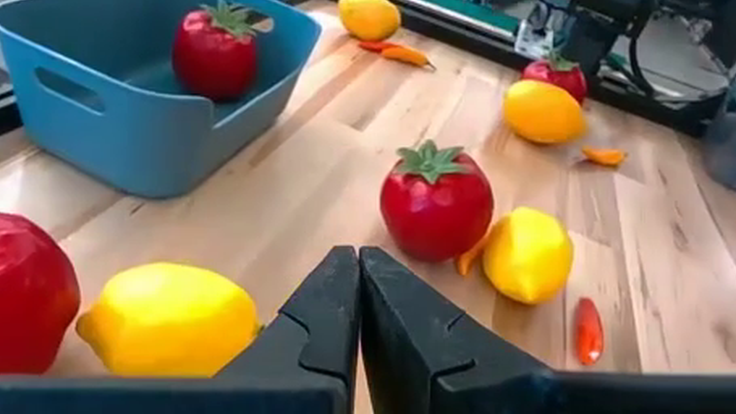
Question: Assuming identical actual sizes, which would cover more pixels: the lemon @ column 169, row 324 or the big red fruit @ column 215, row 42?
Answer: The lemon.

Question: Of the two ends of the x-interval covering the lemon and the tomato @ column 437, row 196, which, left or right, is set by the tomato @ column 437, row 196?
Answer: Right.

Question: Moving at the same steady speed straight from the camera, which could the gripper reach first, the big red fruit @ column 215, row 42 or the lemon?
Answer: The lemon.

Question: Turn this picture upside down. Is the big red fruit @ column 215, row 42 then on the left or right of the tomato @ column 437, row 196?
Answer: Right.

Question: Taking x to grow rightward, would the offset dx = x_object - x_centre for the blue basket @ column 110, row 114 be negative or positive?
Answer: Negative.

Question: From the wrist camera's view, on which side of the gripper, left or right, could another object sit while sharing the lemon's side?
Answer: Left.

